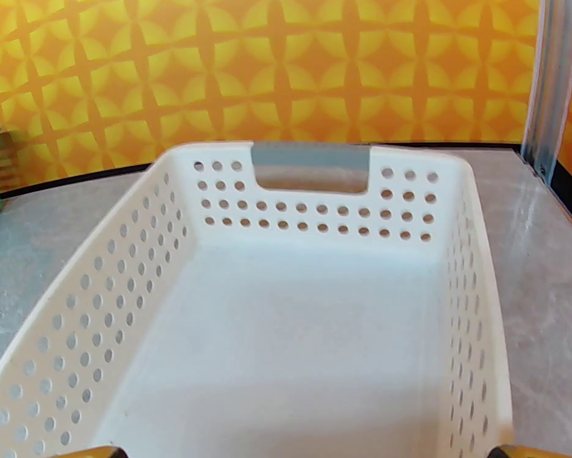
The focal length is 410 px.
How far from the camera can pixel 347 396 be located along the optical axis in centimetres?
20.5

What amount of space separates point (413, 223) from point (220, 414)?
6.77 inches

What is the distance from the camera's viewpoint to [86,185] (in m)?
0.449

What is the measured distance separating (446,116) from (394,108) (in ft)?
0.209

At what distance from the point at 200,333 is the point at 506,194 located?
0.975 feet

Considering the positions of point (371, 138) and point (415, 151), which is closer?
point (415, 151)

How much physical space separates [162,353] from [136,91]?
315 mm

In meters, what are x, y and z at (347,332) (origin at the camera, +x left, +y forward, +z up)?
(-0.037, 0.239, -0.061)

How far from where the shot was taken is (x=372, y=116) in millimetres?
445

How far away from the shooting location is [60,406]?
17.7cm

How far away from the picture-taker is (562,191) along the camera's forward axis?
0.412 meters

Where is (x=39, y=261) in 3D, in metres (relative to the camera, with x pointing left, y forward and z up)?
(0.238, 0.341, -0.026)

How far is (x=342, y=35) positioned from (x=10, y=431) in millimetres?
430

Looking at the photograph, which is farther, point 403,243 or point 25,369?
point 403,243

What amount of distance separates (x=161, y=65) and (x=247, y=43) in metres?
0.098

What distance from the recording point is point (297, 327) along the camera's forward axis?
0.248 meters

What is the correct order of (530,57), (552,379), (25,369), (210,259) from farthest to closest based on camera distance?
(530,57) → (210,259) → (552,379) → (25,369)

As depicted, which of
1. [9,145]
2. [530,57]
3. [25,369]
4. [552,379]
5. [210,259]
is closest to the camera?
[25,369]

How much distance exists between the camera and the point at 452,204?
0.817ft

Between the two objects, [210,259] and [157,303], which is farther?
[210,259]

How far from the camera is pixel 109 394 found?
0.213 meters

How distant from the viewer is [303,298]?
0.868 ft

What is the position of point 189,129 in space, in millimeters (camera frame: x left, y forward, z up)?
(111, 458, 116)
